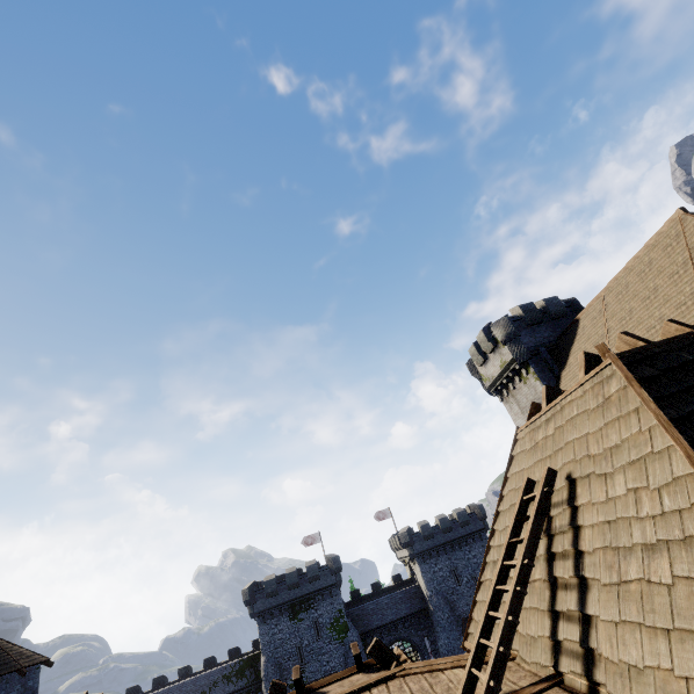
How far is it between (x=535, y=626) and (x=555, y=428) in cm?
279

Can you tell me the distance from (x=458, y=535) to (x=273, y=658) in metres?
25.4

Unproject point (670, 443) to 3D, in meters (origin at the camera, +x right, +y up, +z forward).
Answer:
(3.15, -0.96, 3.60)

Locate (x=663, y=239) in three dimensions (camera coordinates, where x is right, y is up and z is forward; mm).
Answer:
(16068, 5393, 18993)

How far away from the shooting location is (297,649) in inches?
1587

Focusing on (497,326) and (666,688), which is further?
(497,326)

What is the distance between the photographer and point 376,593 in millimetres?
48693

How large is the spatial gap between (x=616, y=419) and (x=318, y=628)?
160 feet

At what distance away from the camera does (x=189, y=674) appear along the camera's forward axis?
144ft

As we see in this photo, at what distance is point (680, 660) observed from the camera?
114 inches

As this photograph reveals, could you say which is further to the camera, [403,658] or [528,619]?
[403,658]

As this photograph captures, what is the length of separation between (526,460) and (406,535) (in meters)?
45.0

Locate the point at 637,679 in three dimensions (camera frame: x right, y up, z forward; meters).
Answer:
(2.60, -2.98, 3.24)

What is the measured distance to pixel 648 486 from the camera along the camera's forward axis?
3705 millimetres

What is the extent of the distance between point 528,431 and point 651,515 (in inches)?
132

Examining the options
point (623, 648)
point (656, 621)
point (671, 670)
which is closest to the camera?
point (671, 670)

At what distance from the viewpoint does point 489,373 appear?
3173 centimetres

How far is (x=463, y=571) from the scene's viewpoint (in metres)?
44.8

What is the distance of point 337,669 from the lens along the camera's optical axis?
3961 cm

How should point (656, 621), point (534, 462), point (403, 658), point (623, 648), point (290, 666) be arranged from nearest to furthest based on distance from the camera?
1. point (656, 621)
2. point (623, 648)
3. point (534, 462)
4. point (403, 658)
5. point (290, 666)

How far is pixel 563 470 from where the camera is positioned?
17.6 feet

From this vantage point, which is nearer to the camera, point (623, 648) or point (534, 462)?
point (623, 648)

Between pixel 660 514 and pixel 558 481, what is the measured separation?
1.93 m
